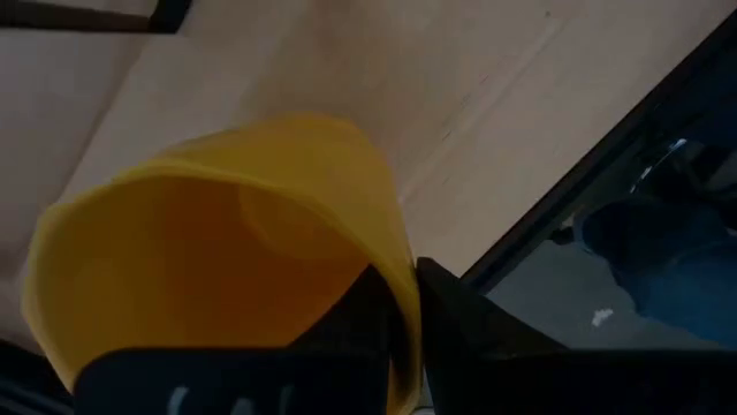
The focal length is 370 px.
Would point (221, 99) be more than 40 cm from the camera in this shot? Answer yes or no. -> no
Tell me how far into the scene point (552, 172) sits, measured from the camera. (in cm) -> 20.5 cm
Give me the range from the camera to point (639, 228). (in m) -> 0.590 m
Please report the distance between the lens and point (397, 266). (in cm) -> 8.5 cm
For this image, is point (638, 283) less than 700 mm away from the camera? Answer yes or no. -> yes
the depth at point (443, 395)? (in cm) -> 7.6 cm
